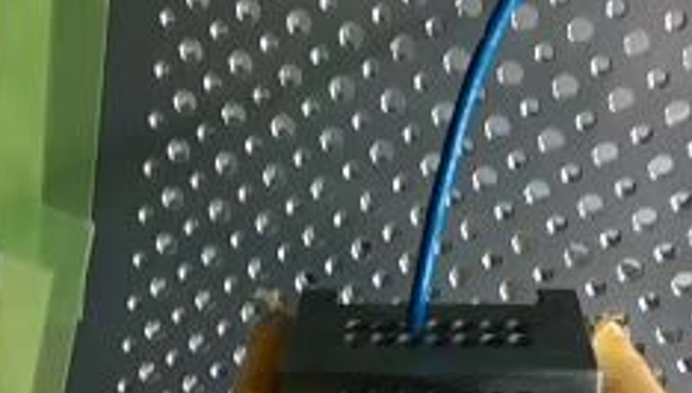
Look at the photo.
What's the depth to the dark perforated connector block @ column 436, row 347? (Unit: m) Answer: about 0.120 meters
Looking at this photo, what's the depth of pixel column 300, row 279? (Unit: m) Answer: about 0.358 meters
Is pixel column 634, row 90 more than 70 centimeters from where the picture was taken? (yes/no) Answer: no
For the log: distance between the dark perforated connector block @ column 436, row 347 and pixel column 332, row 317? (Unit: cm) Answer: about 1.7 centimeters
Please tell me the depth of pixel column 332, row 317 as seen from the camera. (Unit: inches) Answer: about 5.0 inches
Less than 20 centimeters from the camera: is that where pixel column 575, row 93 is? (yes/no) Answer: no
